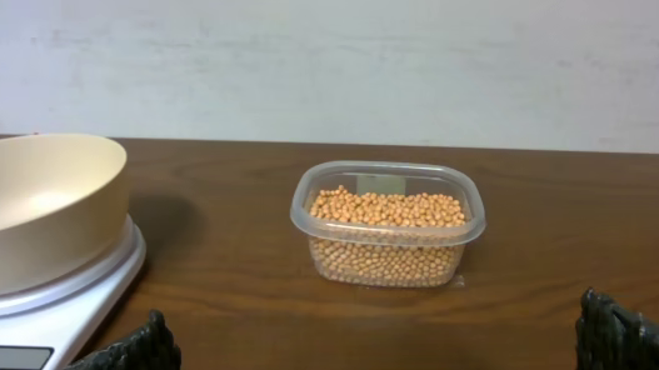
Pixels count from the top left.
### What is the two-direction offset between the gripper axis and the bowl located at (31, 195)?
Left by 30.5 cm, down by 7.7 cm

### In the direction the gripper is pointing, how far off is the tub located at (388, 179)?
29.8 cm

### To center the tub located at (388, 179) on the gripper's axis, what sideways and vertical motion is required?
Right by 2.0 cm, down by 7.5 cm

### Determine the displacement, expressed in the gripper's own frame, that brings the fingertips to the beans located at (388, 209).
Right by 1.9 cm, down by 8.8 cm, forward by 25.7 cm

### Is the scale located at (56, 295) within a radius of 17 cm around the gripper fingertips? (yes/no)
No

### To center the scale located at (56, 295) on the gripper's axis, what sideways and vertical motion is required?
Left by 22.4 cm, down by 11.3 cm

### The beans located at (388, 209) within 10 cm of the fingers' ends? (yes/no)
No

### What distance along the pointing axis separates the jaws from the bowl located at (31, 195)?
26.1 cm

